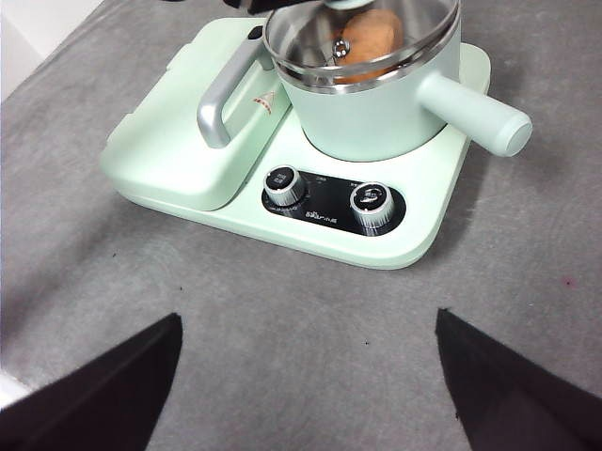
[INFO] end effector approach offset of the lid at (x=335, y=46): 27.9 cm.
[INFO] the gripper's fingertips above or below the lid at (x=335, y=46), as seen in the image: Below.
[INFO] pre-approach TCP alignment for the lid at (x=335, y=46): Right: 2.2 cm / up: 8.2 cm.
